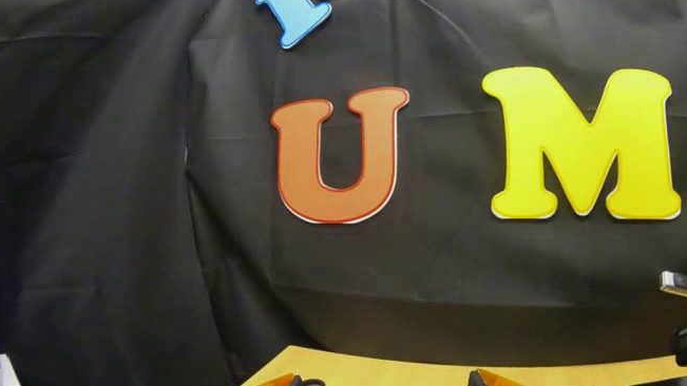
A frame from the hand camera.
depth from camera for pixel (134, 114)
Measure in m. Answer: 0.646 m
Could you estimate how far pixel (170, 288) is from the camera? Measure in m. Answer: 0.677 m
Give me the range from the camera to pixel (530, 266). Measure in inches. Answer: 19.0 in
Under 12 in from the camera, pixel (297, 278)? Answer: no
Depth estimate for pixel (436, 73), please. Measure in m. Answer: 0.559 m
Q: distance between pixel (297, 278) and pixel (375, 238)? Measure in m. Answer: 0.204 m
